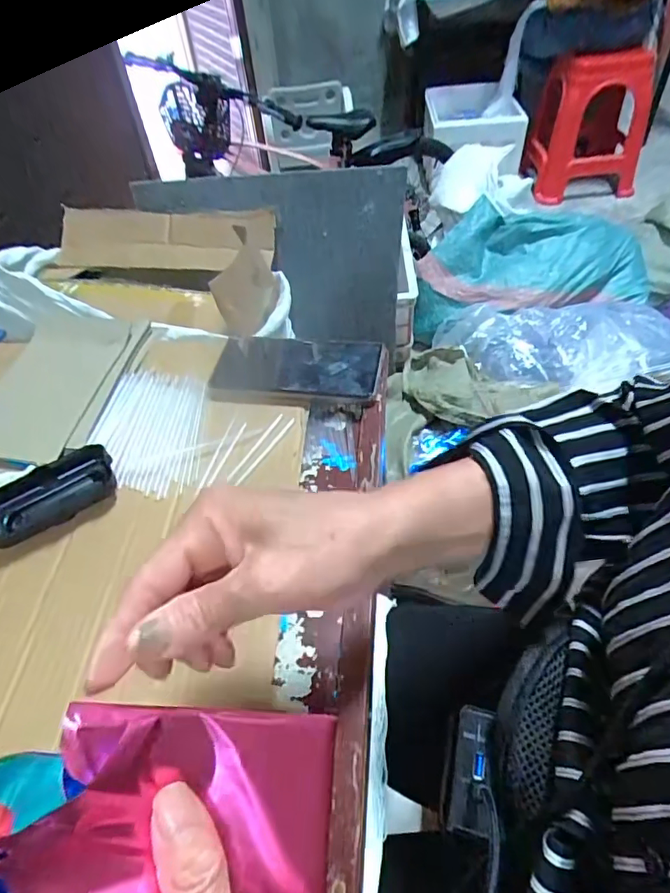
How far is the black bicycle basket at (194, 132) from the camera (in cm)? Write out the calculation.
Endpoints: (200, 73), (200, 177)
Actual span ≈ 28.6 cm
Apparent span = 177 - 73 = 104 px
Focal length ≈ 520 px
Depth = focal length · actual span / apparent span = 520 · 28.6 / 104 = 143.0 cm
